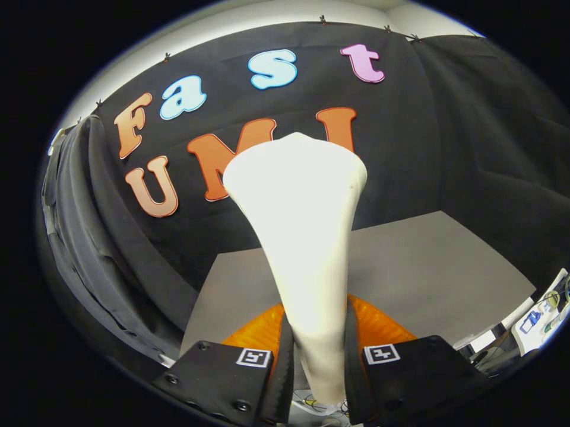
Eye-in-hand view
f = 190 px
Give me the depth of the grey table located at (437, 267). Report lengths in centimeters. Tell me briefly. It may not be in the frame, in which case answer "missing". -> 23 cm, roughly.
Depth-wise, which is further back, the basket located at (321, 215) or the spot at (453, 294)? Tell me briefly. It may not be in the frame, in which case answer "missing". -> missing
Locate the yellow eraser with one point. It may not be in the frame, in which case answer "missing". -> missing
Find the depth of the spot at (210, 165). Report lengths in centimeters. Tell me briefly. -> About 81 cm.
